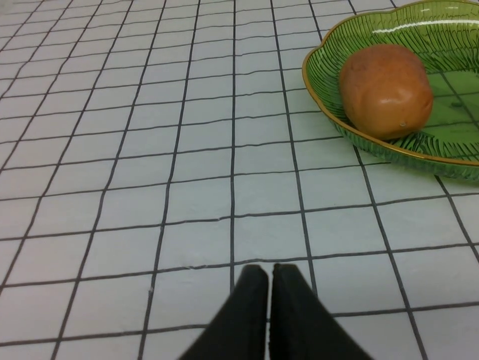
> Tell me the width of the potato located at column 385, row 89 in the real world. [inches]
2.4 in.
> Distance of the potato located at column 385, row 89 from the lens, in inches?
12.1 in.
